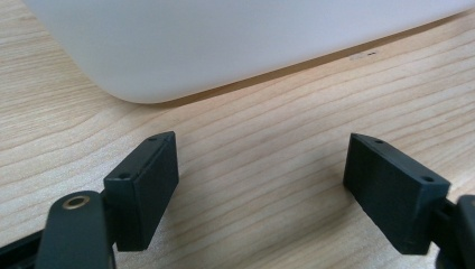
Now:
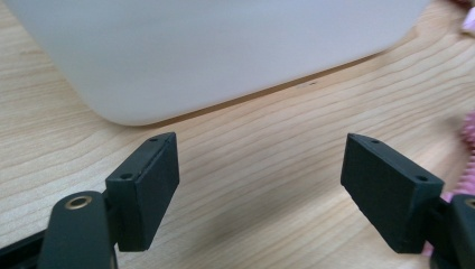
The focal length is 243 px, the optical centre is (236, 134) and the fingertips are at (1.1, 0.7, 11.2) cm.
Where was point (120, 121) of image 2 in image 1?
[130, 99]
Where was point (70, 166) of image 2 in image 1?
[68, 153]
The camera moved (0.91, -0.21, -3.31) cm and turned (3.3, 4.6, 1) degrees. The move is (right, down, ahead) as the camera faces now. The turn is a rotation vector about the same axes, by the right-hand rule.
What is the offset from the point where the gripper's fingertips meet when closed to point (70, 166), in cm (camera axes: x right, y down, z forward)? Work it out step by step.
In image 1: (68, 153)
Lens distortion: small
With the camera's turn undone = (68, 153) rotated by (-3.3, -4.6, -1) degrees = (37, 172)
Parallax in x = 37 − 70 = -33 px
Pixels from centre = 37 − 236 = -199 px
Depth = (focal length × move right − pixels from centre × move ahead) ÷ parallax = (243 × 0.91 − (-199) × (-3.31)) ÷ (-33) = (221.13 − 658.69) ÷ (-33) = -437.56 ÷ (-33) = 13.3 cm
Right of the camera = (x − centre x) × depth ÷ focal length = (70 − 236) × 13.3 ÷ 243 = -9.1 cm
Down from the camera = (y − centre y) × depth ÷ focal length = (166 − 134) × 13.3 ÷ 243 = 1.8 cm
Offset = (right, down, depth) − fingertips = (-9.1, 1.8, 13.3) − (1.1, 0.7, 11.2) = (-10.2, 1.1, 2.1) cm
Is that point where the fingertips would close? no
